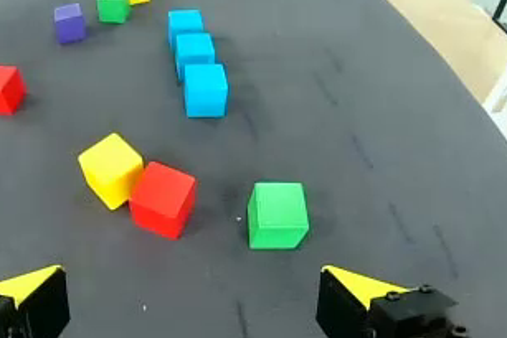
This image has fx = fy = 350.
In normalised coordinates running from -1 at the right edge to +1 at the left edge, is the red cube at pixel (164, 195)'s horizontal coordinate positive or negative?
positive
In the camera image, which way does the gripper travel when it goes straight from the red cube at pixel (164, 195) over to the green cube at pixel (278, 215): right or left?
right
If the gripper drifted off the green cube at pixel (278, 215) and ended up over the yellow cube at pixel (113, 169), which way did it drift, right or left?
left
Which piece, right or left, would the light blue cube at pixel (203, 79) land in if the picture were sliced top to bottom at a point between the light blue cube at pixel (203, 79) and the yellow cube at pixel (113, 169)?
right
